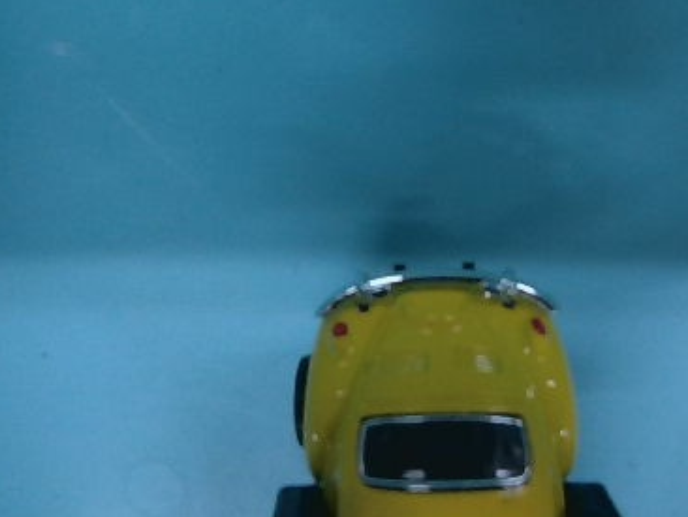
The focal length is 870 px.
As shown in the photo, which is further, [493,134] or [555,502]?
[493,134]

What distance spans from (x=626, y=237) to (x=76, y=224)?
0.116 m

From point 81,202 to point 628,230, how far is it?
11.5cm

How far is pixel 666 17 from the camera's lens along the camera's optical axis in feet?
0.534

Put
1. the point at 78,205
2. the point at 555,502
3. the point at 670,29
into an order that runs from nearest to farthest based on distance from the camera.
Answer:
the point at 555,502
the point at 670,29
the point at 78,205

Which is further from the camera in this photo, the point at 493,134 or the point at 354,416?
the point at 493,134

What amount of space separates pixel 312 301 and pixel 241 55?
54mm

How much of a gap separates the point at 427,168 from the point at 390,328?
0.152 ft

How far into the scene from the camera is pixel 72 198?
189 mm

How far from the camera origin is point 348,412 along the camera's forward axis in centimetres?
13.8

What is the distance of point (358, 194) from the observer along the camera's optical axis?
180mm

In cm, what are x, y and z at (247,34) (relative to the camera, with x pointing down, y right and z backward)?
(-4.6, -2.0, -17.6)

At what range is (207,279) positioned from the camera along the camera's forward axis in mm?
189

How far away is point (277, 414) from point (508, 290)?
0.229 feet

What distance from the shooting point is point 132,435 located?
199 mm

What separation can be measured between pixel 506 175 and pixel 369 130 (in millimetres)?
29

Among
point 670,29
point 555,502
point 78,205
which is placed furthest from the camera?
point 78,205

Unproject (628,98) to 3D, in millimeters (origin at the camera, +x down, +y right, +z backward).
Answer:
(-31, 56, -167)

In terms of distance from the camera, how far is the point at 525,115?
0.561ft

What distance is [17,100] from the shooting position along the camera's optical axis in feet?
0.611

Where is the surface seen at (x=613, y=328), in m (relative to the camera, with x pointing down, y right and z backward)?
(0.014, 0.056, -0.177)

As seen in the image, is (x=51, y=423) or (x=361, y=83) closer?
(x=361, y=83)

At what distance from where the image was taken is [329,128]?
178 millimetres
